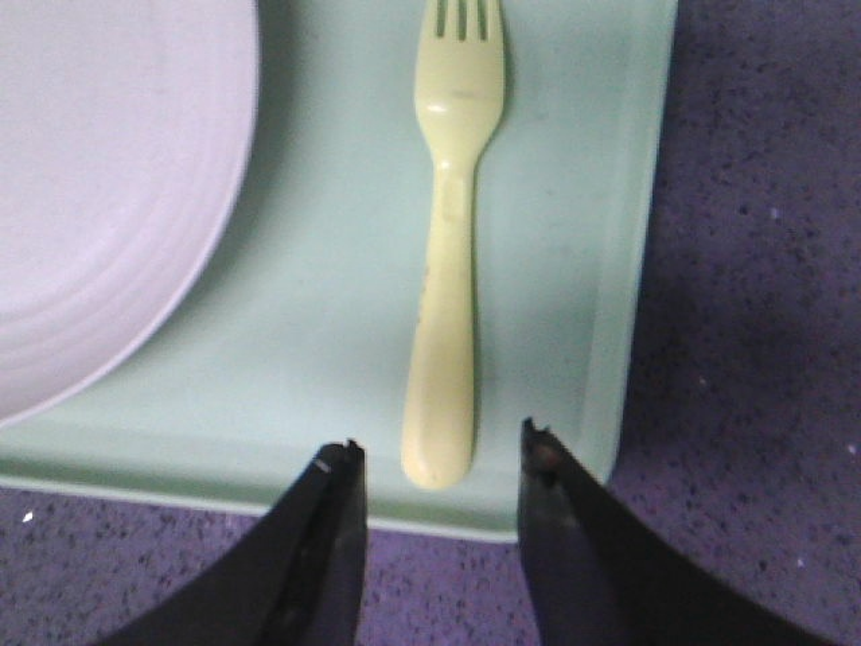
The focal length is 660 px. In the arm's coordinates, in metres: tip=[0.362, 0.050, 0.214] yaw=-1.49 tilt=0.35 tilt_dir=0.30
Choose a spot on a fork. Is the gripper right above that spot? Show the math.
Fork: pixel (462, 53)
Where the gripper would land: (463, 405)
Gap right in the picture: about 0.002 m
Gap up in the picture: about 0.105 m
Picture right, in the arm's axes = (cos(yaw), sin(yaw)) = (cos(-1.49), sin(-1.49)) = (0.081, -0.997)
Picture up, in the arm's axes = (-sin(yaw), cos(yaw)) = (0.997, 0.081)
Move = gap right * picture right + gap up * picture up = 0.002 * (0.081, -0.997) + 0.105 * (0.997, 0.081) = (0.105, 0.007) m
Target = tip + move = (0.362, 0.050) + (0.105, 0.007) = (0.467, 0.057) m
Length of the move = sqrt(0.105^2 + 0.007^2) = 0.105 m
Lined up (within 0.02 m)? 0.105 >= 0.02, so no
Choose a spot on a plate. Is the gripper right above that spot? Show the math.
Plate: pixel (129, 97)
Where the gripper would land: (463, 405)
Gap right in the picture: about -0.100 m
Gap up in the picture: about 0.097 m
Picture right, in the arm's axes = (cos(yaw), sin(yaw)) = (cos(-1.49), sin(-1.49)) = (0.081, -0.997)
Picture up, in the arm's axes = (-sin(yaw), cos(yaw)) = (0.997, 0.081)
Move = gap right * picture right + gap up * picture up = -0.100 * (0.081, -0.997) + 0.097 * (0.997, 0.081) = (0.089, 0.108) m
Target = tip + move = (0.362, 0.050) + (0.089, 0.108) = (0.451, 0.158) m
Length of the move = sqrt(0.089^2 + 0.108^2) = 0.140 m
Lined up (within 0.02 m)? 0.140 >= 0.02, so no
